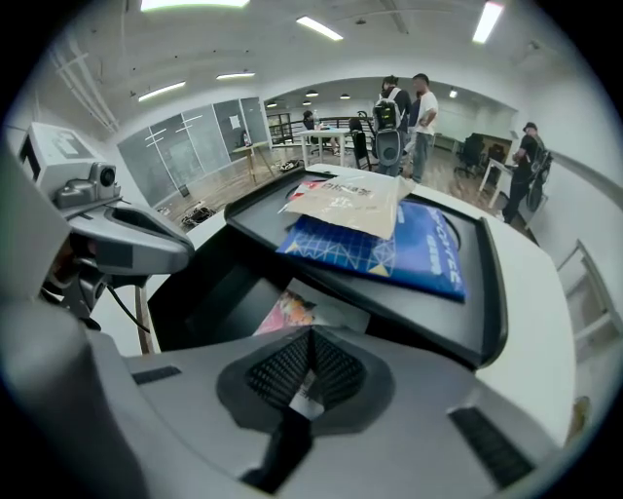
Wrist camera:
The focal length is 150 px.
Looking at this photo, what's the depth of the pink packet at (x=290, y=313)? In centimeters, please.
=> around 12.3 centimetres
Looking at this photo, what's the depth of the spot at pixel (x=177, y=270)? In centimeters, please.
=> around 9.4 centimetres
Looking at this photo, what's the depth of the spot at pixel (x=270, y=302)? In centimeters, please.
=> around 13.5 centimetres
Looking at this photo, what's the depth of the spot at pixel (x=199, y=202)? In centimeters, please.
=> around 237.3 centimetres
